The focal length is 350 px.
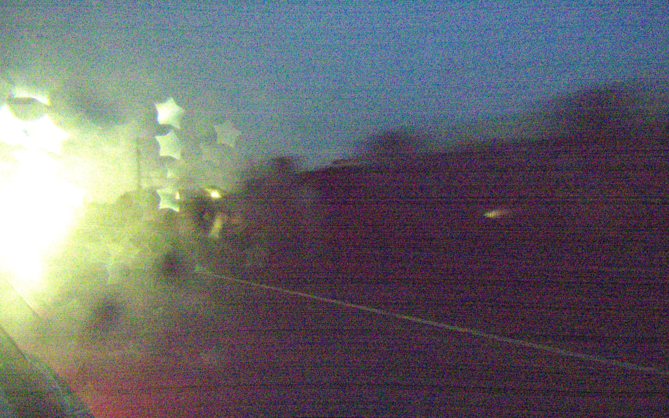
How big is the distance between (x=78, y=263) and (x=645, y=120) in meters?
13.9

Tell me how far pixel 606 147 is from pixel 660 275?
1.70 meters

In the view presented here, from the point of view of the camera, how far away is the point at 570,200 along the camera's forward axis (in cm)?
503

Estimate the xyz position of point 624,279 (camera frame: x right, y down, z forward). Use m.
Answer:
(3.67, 0.87, 4.32)

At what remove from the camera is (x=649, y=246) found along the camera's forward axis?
4.49 meters

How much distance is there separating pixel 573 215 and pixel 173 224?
572 inches

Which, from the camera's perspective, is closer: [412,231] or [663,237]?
[663,237]

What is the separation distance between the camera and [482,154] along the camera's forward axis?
5814 mm

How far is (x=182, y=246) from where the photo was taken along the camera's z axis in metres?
14.6

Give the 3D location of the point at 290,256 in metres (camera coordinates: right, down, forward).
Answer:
(-1.01, 1.22, 8.97)

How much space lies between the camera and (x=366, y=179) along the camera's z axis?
289 inches

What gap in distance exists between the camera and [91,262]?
36.5ft

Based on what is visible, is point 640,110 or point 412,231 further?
point 412,231

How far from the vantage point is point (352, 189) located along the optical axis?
757cm

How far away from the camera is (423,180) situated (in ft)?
21.3

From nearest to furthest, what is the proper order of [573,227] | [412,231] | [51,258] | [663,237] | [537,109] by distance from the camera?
[663,237]
[573,227]
[537,109]
[412,231]
[51,258]

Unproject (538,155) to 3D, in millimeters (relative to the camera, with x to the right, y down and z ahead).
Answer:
(3163, -764, 5261)

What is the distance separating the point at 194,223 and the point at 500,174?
11.5 m

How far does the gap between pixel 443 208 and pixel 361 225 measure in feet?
5.97

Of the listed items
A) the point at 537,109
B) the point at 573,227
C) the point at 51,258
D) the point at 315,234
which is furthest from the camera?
the point at 51,258

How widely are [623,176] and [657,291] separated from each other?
145 cm

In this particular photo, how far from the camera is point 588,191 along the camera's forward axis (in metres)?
4.90
